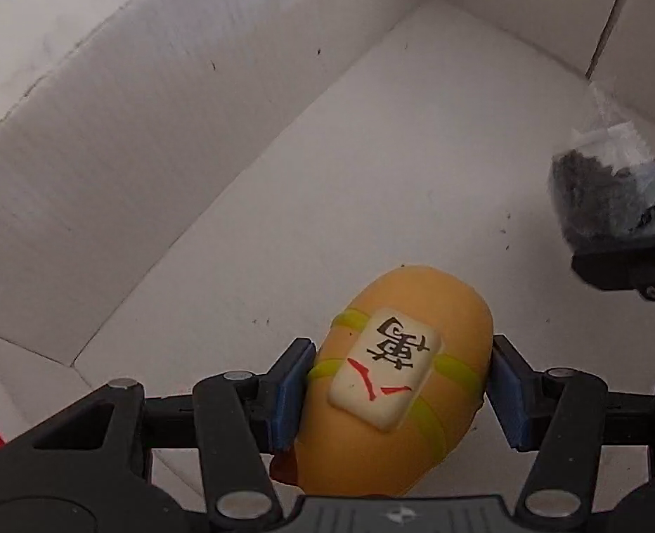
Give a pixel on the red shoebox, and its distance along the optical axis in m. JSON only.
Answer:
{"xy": [180, 121], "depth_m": 0.188}

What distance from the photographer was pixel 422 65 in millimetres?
252

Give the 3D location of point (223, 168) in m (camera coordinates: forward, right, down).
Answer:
(0.227, -0.046, -0.042)

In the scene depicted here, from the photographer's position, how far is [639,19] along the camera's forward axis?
186 mm

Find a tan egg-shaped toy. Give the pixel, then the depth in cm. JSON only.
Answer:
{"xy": [405, 361], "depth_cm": 12.2}

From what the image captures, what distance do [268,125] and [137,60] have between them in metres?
0.09

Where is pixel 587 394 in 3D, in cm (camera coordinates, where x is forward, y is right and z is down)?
(8.8, 4.8, 2.5)

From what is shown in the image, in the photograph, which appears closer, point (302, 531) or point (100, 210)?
point (302, 531)

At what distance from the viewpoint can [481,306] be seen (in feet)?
0.46

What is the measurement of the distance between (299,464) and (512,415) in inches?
2.06

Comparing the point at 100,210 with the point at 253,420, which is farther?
the point at 100,210

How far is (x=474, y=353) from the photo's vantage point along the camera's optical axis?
0.13 meters

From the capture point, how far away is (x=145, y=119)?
17.3 centimetres

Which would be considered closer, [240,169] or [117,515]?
[117,515]

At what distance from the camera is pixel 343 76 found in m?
0.25

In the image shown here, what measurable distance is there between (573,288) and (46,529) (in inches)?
8.13

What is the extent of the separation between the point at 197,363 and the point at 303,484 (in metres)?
0.10

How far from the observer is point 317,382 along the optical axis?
0.416 feet

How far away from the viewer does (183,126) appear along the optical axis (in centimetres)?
19.0
